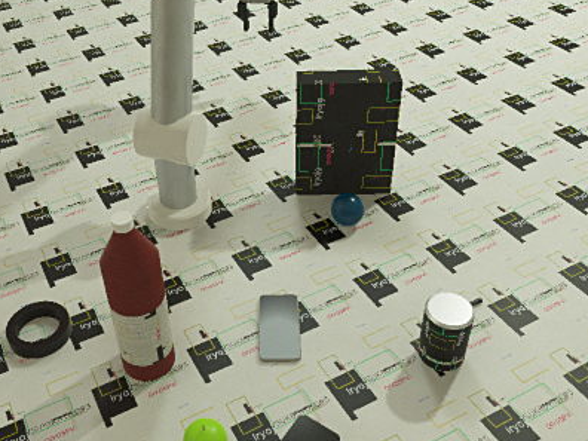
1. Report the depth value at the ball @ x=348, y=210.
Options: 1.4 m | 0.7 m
1.4 m
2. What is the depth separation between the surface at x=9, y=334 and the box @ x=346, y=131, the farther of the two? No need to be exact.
0.2 m
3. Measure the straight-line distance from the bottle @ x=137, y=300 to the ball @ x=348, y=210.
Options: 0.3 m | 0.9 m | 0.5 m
0.5 m
